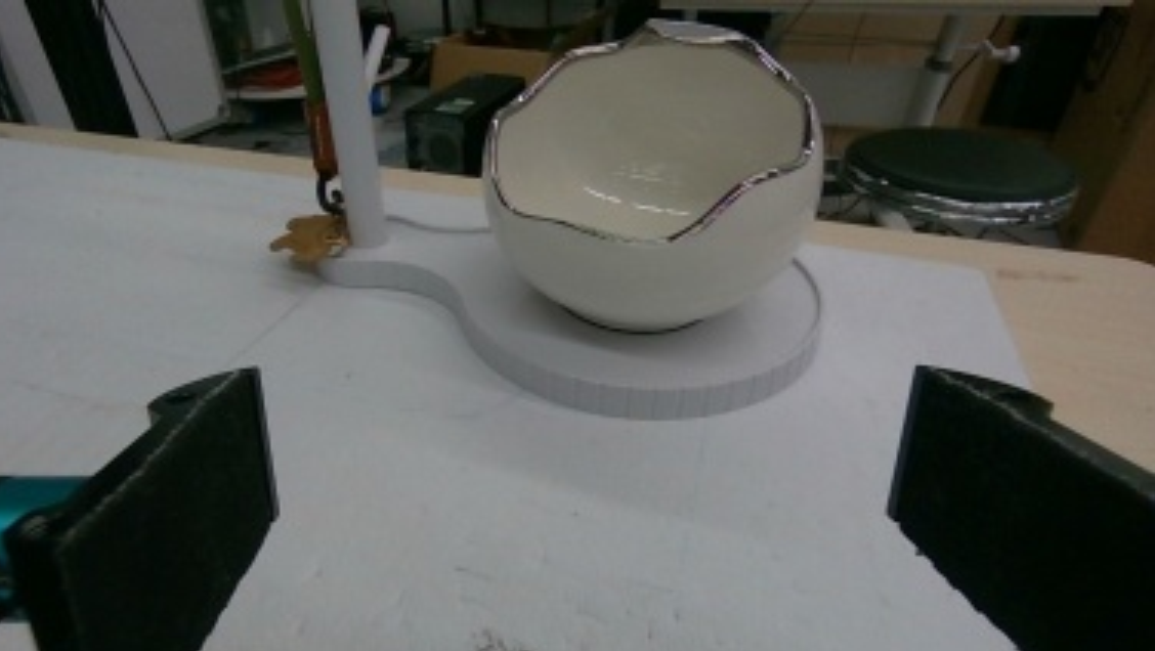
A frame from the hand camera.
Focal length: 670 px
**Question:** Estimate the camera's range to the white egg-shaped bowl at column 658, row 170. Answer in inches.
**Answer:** 12.2

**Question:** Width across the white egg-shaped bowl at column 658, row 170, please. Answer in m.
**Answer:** 0.125

